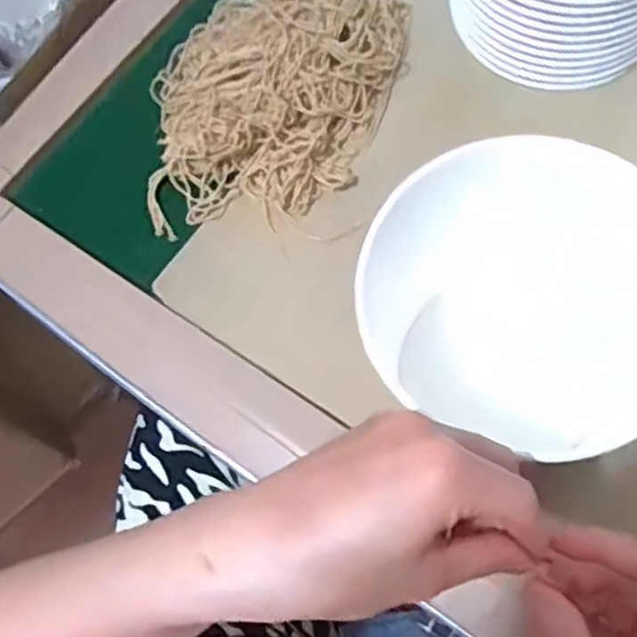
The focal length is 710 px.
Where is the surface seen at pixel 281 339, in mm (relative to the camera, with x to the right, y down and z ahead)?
(-25, 15, 500)

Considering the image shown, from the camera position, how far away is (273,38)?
509mm

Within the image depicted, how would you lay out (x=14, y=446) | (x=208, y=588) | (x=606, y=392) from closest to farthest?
(x=208, y=588) < (x=606, y=392) < (x=14, y=446)

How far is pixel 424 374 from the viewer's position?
0.319 metres

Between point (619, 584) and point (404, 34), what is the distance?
0.436 meters

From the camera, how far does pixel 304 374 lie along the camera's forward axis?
500 millimetres

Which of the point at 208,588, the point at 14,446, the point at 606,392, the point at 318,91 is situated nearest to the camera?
the point at 208,588

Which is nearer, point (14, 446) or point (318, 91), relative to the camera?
point (318, 91)

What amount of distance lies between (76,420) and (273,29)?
0.479 metres

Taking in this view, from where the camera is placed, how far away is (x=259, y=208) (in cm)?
51.4

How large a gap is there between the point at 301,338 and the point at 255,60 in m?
0.198

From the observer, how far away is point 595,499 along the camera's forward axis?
40.2 centimetres

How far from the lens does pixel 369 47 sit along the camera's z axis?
20.47 inches

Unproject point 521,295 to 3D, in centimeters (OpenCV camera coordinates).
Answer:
(9.8, -1.1, 33.4)

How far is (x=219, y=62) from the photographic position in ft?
1.707

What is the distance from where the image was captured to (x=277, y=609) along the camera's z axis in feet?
0.767

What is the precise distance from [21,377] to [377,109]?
0.438 m

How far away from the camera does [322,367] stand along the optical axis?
19.68 inches

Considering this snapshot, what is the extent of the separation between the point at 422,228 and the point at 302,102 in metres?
0.209

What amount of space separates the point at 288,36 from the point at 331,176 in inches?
3.92

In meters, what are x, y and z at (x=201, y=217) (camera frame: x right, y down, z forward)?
(-0.083, -0.072, 0.524)

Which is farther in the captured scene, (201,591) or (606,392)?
(606,392)
